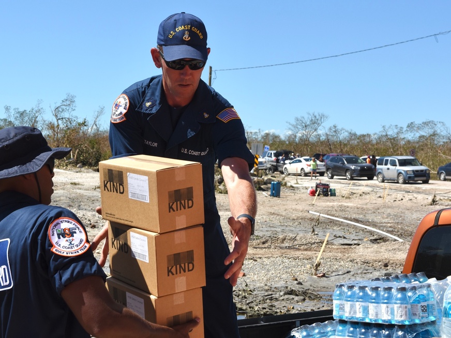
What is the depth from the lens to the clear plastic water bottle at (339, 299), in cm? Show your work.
Opposite edges: (339, 283), (337, 319)
Real size across the view ≈ 22.3 cm
Size in the image = √((339 - 337)² + (319 - 283)²) = 36 px
Focal length ≈ 530 px
Distance = focal length × real size / size in the image = 530 × 22.3 / 36 = 328.3 cm
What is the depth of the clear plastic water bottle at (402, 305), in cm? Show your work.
Opposite edges: (400, 286), (403, 324)
Real size across the view ≈ 21.9 cm
Size in the image = √((403 - 400)² + (324 - 286)²) = 38 px
Distance = focal length × real size / size in the image = 530 × 21.9 / 38 = 305.4 cm
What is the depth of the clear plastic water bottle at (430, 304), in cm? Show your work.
Opposite edges: (427, 282), (434, 320)
Real size across the view ≈ 23.4 cm
Size in the image = √((434 - 427)² + (320 - 282)²) = 39 px
Distance = focal length × real size / size in the image = 530 × 23.4 / 39 = 318.0 cm
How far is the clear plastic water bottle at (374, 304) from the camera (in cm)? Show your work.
Opposite edges: (374, 286), (375, 322)
Real size across the view ≈ 21.6 cm
Size in the image = √((375 - 374)² + (322 - 286)²) = 36 px
Distance = focal length × real size / size in the image = 530 × 21.6 / 36 = 318.0 cm
